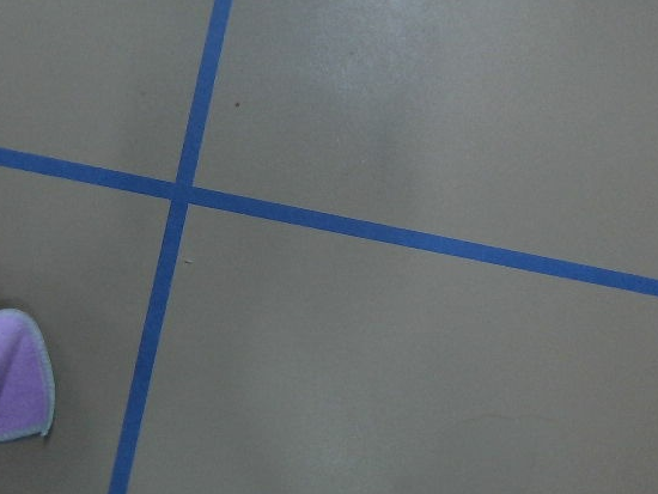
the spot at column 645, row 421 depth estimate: 0.339 metres
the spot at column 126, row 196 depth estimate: 0.312 metres
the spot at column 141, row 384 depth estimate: 0.312 metres
